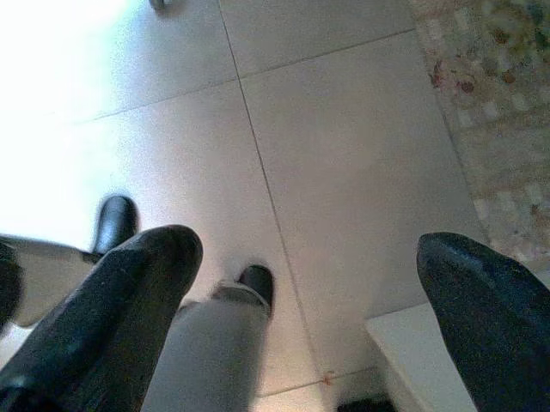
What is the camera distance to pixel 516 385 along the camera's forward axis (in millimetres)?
65

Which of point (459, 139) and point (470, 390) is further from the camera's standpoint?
point (459, 139)

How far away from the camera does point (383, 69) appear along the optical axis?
62.7cm

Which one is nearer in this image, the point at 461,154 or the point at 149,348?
the point at 149,348

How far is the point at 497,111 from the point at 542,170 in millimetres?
134

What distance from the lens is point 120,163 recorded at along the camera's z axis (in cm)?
63.3

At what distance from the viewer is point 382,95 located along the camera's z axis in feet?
2.056

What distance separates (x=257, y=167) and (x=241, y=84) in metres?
0.155

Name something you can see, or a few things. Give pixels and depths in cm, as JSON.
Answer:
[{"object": "patterned mat", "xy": [490, 103], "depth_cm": 62.6}, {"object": "pale tiled floor", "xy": [344, 172], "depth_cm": 62.5}]

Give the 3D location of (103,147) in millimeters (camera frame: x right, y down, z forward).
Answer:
(-316, -102, 634)

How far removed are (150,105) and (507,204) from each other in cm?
67.3

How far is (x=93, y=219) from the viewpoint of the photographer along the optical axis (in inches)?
24.88

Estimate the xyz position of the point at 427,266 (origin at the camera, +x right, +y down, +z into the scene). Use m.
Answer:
(0.042, 0.018, 0.095)

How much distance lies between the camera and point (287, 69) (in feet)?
2.058

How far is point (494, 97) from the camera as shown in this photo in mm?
625

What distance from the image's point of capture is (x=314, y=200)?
2.053ft

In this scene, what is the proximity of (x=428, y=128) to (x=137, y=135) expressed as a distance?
531 millimetres

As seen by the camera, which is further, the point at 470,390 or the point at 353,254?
the point at 353,254
